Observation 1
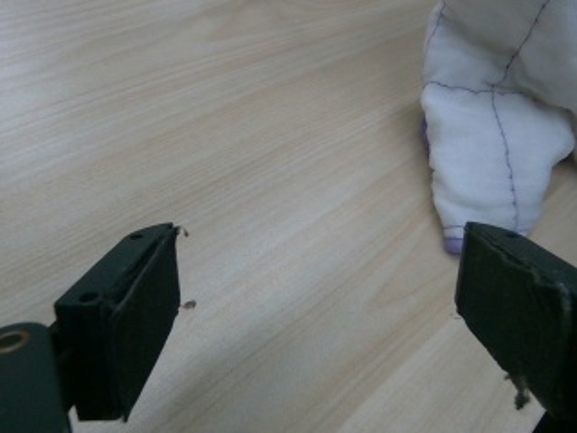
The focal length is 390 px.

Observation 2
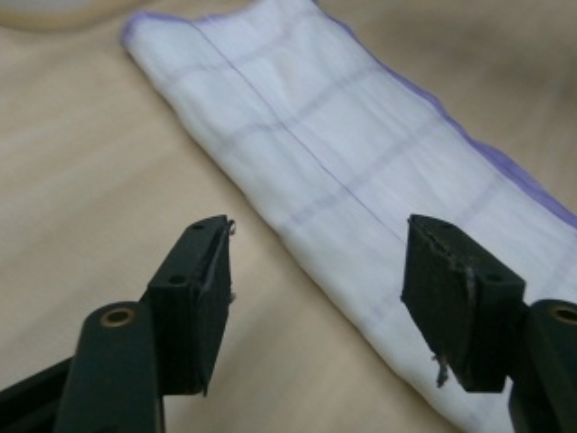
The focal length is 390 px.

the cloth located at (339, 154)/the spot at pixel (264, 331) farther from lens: the cloth located at (339, 154)
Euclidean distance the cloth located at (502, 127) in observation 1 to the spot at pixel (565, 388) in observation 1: 0.141 m
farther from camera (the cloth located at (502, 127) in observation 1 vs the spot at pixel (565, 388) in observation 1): the cloth located at (502, 127) in observation 1
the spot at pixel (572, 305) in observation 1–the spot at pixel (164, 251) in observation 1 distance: 0.078 m
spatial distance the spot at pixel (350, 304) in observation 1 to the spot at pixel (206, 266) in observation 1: 0.057 m
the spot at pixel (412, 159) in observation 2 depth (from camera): 0.208 m
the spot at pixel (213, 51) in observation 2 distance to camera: 0.216 m
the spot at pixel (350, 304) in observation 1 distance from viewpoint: 0.149 m
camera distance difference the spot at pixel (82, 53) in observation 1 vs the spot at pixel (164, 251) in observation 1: 0.118 m
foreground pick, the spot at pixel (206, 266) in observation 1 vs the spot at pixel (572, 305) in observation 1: the spot at pixel (572, 305) in observation 1
